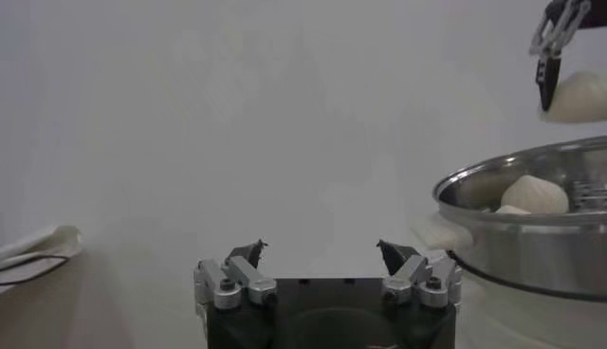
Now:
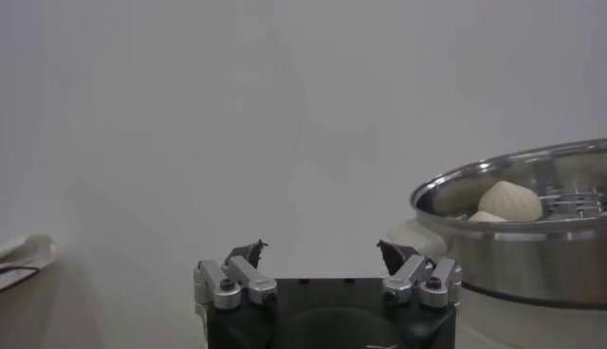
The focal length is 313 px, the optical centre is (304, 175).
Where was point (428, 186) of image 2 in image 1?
[450, 179]
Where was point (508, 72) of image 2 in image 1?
[533, 65]
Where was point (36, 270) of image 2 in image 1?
[65, 259]
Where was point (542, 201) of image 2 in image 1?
[569, 196]
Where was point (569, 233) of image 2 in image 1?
[601, 226]
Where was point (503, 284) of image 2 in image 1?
[530, 277]
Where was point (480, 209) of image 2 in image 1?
[504, 202]
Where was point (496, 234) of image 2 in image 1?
[522, 227]
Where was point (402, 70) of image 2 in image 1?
[422, 64]
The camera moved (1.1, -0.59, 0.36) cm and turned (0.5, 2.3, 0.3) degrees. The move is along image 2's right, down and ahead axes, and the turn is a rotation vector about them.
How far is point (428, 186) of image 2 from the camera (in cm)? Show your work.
Same point in image 1: (450, 179)
Lens distortion: small
With the camera's turn undone = (450, 179) rotated by (-0.5, -2.3, -0.3) degrees = (435, 181)
Disparity in x = 435 − 428 = 7 px, too small to triangulate
Depth ≈ 43.7 cm
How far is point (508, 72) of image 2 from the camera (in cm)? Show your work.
Same point in image 1: (533, 65)
Lens distortion: small
With the camera's turn undone = (533, 65) rotated by (-0.5, -2.3, -0.3) degrees = (513, 70)
Disparity in x = 513 − 508 = 5 px, too small to triangulate
Depth ≈ 63.8 cm
